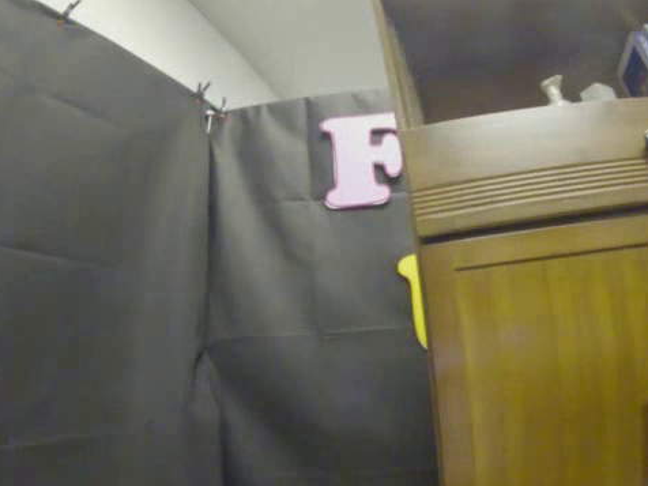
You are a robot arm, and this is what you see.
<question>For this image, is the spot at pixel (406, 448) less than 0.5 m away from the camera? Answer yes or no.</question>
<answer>no</answer>
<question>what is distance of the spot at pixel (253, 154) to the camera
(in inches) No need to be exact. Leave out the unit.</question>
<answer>51</answer>
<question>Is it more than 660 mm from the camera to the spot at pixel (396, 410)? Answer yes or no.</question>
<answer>yes</answer>
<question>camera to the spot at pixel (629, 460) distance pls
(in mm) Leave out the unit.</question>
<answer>289</answer>
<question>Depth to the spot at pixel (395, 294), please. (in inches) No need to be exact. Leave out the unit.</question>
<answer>42</answer>
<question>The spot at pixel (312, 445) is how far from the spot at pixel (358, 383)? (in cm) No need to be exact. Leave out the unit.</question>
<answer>23</answer>
